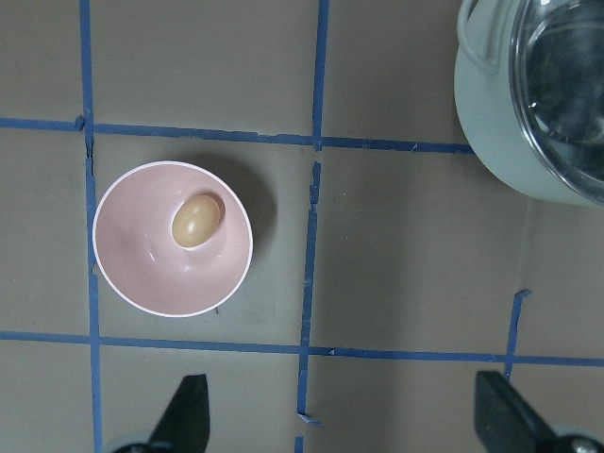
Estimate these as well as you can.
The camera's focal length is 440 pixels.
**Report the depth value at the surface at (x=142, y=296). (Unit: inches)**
The camera is 16.8 inches from the surface at (x=142, y=296).

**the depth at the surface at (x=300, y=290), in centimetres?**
Around 49.3 centimetres.

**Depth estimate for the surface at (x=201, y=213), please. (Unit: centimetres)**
I'd say 44.0 centimetres.

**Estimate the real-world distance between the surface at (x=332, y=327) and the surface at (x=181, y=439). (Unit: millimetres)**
My estimate is 394 millimetres.

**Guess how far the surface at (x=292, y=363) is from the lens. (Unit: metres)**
It's roughly 0.509 metres from the lens.

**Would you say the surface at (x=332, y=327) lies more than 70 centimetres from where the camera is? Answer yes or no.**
No.

